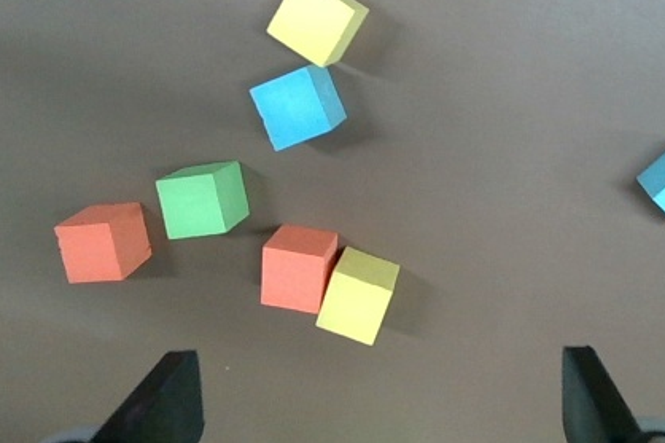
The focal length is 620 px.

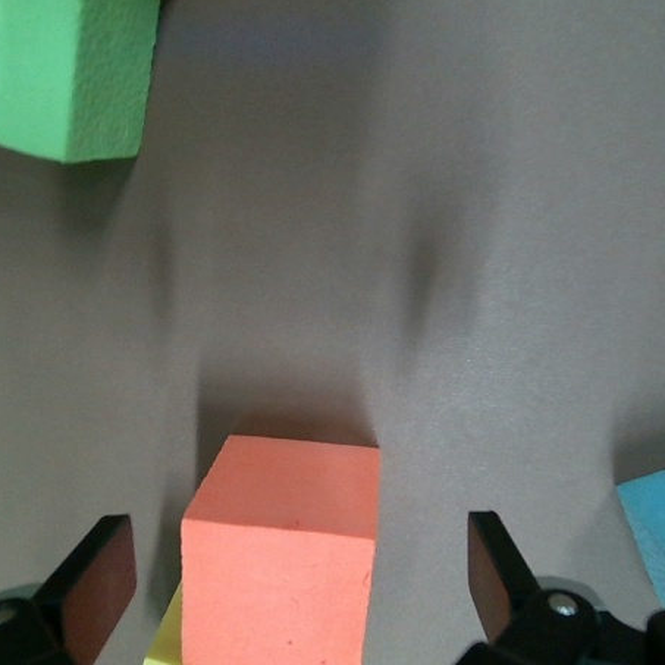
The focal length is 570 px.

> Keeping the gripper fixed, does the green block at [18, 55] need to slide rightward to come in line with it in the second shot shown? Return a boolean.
True
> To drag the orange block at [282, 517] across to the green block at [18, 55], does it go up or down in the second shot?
up
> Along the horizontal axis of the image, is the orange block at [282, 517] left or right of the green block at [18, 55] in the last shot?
right
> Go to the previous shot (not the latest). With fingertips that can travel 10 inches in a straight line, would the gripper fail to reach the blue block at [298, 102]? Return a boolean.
True
